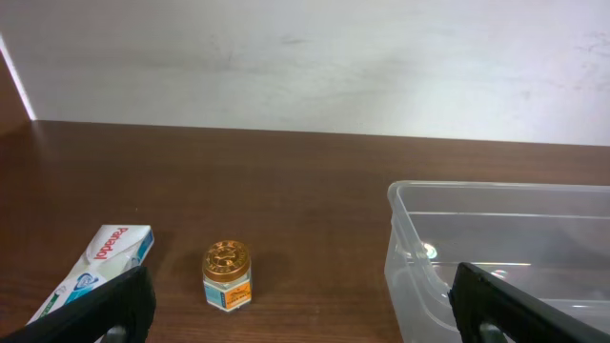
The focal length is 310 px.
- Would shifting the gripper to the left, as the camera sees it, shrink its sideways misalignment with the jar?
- yes
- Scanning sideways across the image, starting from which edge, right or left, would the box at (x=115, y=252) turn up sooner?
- left
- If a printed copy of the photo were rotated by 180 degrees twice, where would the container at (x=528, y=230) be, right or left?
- right
